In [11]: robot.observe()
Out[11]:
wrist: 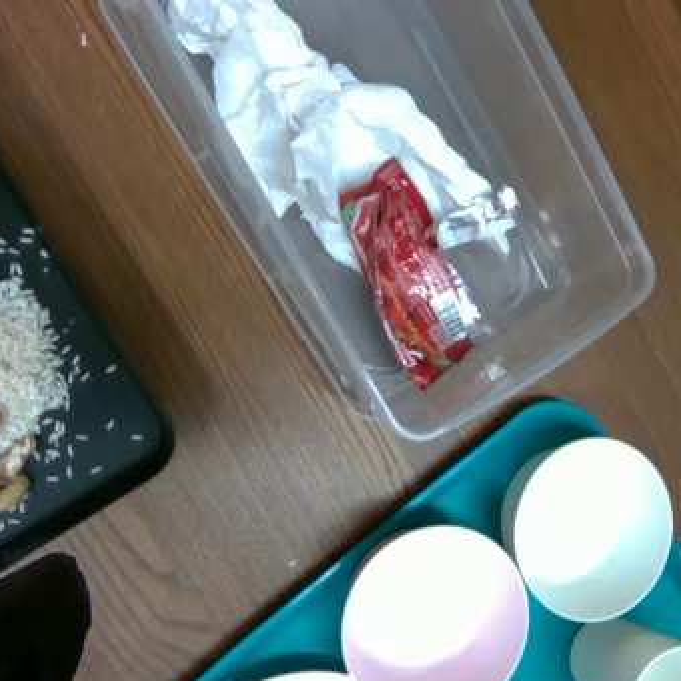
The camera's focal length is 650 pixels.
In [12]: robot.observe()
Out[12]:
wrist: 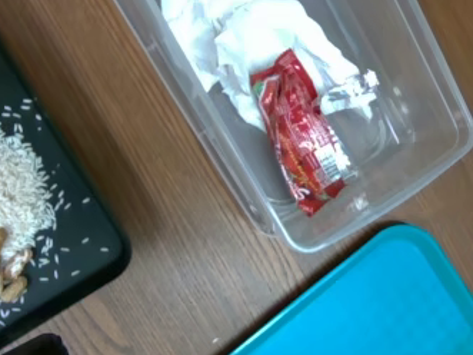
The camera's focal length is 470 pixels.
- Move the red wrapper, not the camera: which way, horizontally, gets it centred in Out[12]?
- left
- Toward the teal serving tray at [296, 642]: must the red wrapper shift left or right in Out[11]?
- left
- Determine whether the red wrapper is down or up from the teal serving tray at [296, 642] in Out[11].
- up
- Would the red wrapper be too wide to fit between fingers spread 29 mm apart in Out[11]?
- yep
